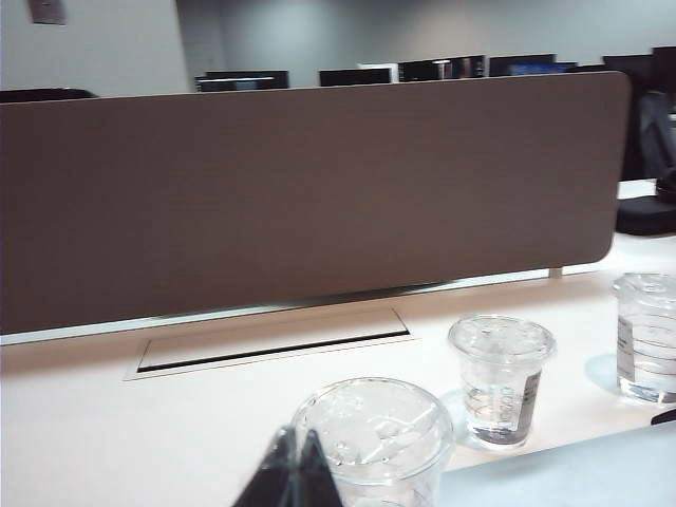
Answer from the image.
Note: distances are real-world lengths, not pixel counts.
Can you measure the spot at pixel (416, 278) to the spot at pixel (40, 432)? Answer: 22.0 in
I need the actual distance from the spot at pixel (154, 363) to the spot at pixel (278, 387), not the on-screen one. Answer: 7.4 in
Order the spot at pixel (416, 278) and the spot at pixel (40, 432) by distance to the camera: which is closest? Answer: The spot at pixel (40, 432)
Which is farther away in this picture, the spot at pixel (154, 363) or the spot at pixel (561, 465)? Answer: The spot at pixel (154, 363)
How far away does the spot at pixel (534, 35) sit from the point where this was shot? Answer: 148.8 in
